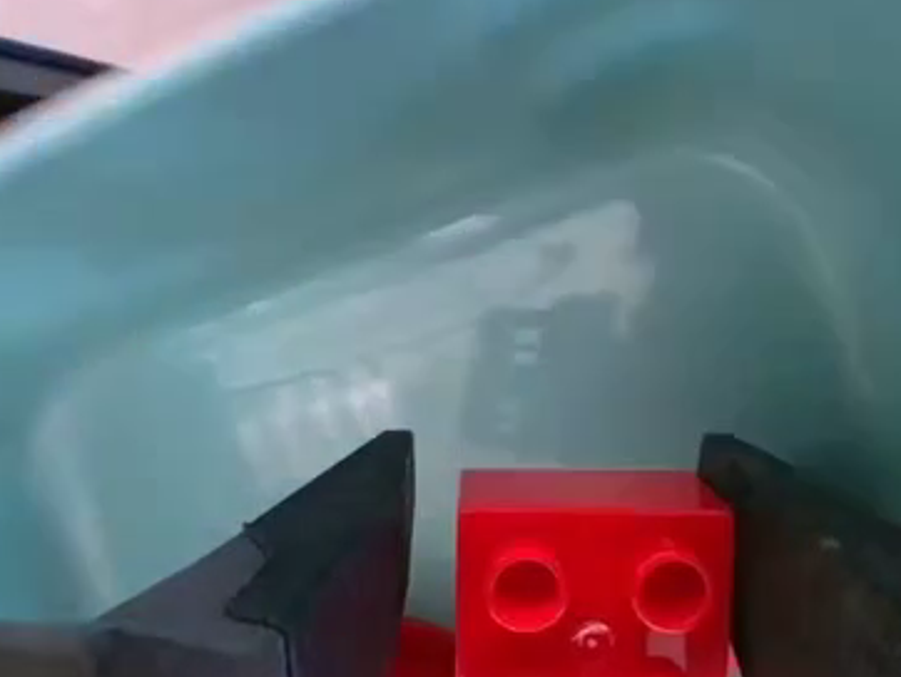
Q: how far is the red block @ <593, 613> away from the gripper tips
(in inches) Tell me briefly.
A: Estimated at 0.9 in.
